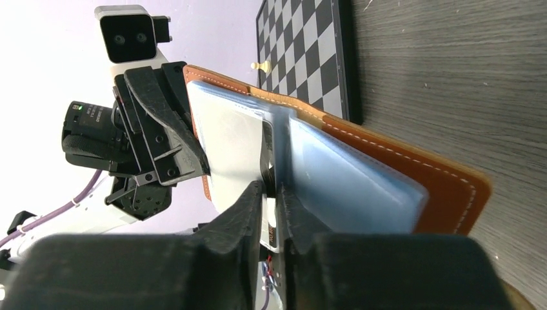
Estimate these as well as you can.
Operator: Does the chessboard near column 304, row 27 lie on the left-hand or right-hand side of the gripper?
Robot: right
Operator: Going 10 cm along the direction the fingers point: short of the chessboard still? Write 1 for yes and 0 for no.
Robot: 1
